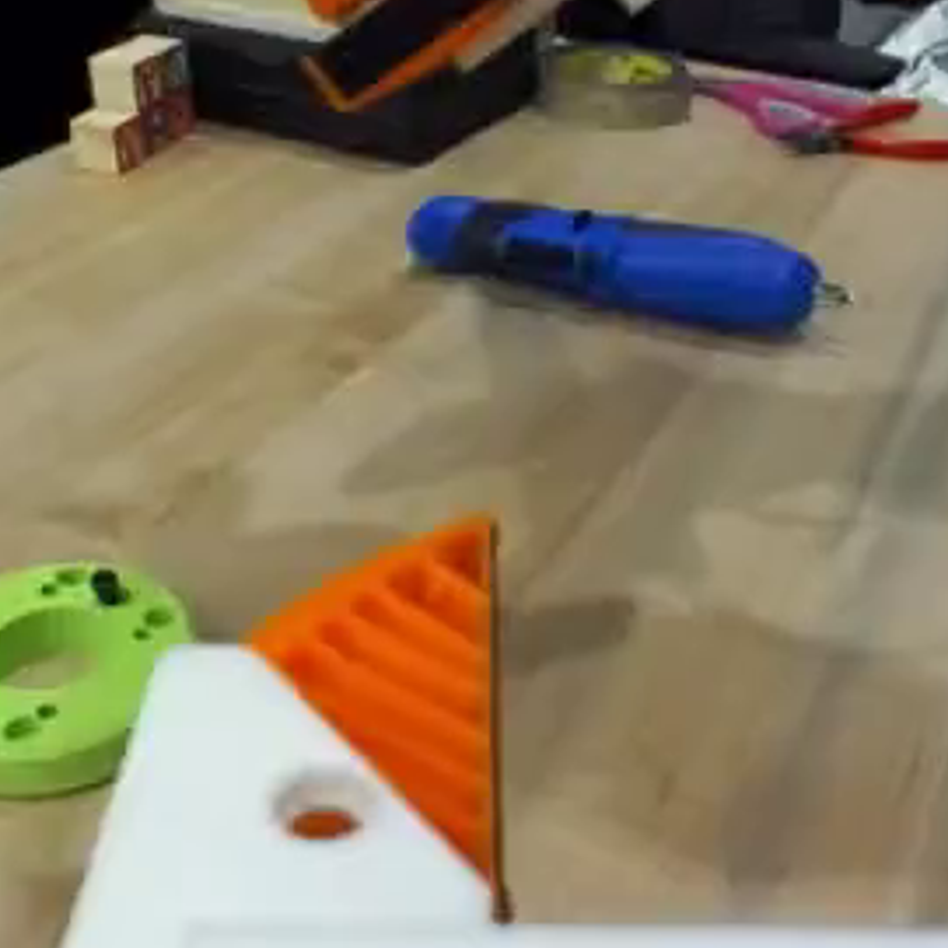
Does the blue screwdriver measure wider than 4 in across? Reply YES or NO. NO.
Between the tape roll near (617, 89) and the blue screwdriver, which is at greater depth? The tape roll.
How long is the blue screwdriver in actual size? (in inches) 9.0 in.
